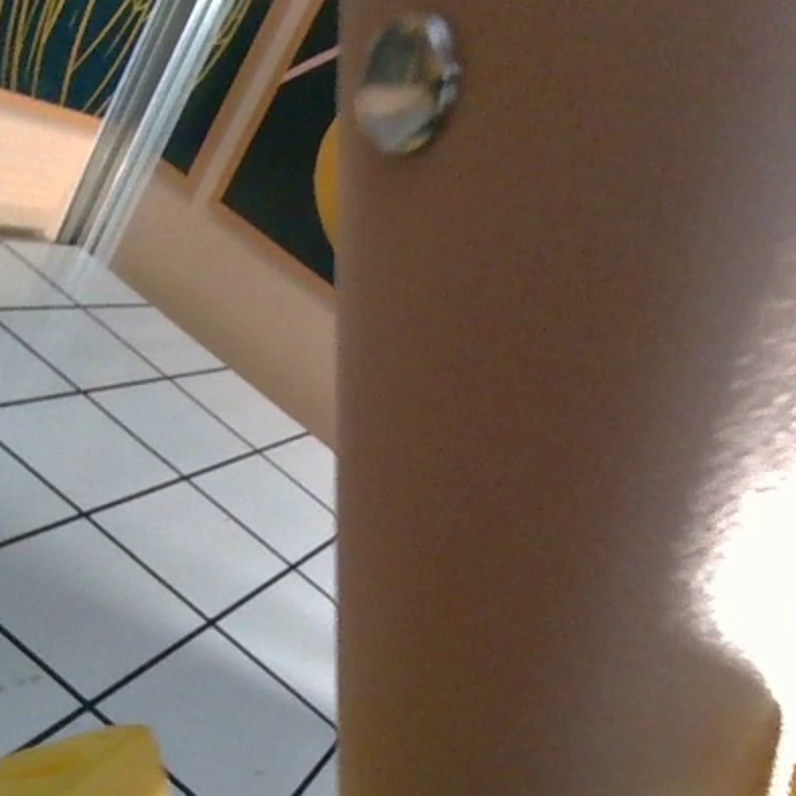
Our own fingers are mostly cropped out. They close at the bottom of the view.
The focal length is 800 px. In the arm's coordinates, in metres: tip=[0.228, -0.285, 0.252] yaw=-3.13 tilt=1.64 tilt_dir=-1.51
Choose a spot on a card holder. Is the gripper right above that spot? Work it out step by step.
Card holder: pixel (626, 391)
Spot straight below the gripper: below the image
Gap right in the image ≈ -0.017 m
Gap up in the image ≈ -0.014 m (measured parallel to the ground, though from here the point appears above the landing spot)
Image right, in the arm's axes = (cos(yaw), sin(yaw)) = (cos(-3.13), sin(-3.13)) = (-1.000, -0.012)
Image up, in the arm's axes = (-sin(yaw), cos(yaw)) = (0.012, -1.000)
Move = gap right * image right + gap up * image up = -0.017 * (-1.000, -0.012) + (-0.014) * (0.012, -1.000) = (0.017, 0.014) m
New position = tip + move = (0.228, -0.285) + (0.017, 0.014) = (0.245, -0.271) m
Distance to move = sqrt(0.017^2 + 0.014^2) = 0.022 m
Lined up (within 0.02 m)? 0.022 >= 0.02, so no
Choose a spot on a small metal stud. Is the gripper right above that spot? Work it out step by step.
Small metal stud: pixel (404, 80)
Spot straight below the gripper: below the image
Gap right in the image ≈ -0.043 m
Gap up in the image ≈ -0.010 m (measured parallel to the ground, though from here the point appears above the landing spot)
Image right, in the arm's axes = (cos(yaw), sin(yaw)) = (cos(-3.13), sin(-3.13)) = (-1.000, -0.012)
Image up, in the arm's axes = (-sin(yaw), cos(yaw)) = (0.012, -1.000)
Move = gap right * image right + gap up * image up = -0.043 * (-1.000, -0.012) + (-0.010) * (0.012, -1.000) = (0.043, 0.011) m
New position = tip + move = (0.228, -0.285) + (0.043, 0.011) = (0.271, -0.274) m
Distance to move = sqrt(0.043^2 + 0.011^2) = 0.044 m
Lined up (within 0.02 m)? 0.044 >= 0.02, so no
